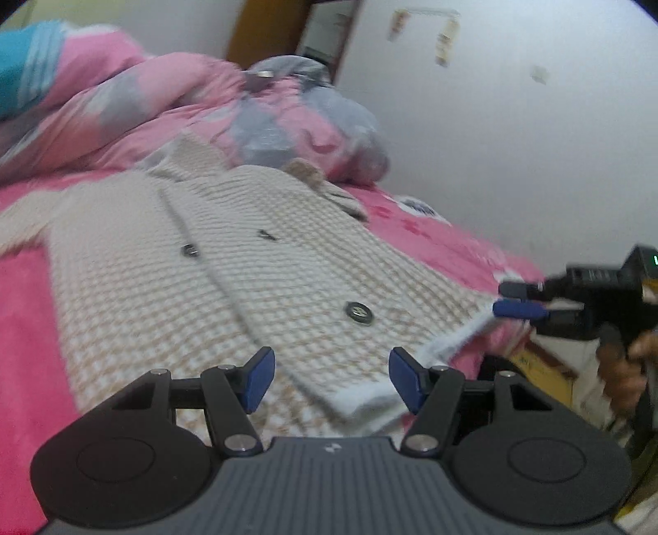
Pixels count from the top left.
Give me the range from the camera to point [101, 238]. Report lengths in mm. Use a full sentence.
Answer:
Measured from the camera, point [101, 238] is 272mm away.
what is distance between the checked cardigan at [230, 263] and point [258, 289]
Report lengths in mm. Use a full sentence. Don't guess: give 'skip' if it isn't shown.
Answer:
The distance separating the checked cardigan at [230, 263] and point [258, 289] is roughly 52mm.
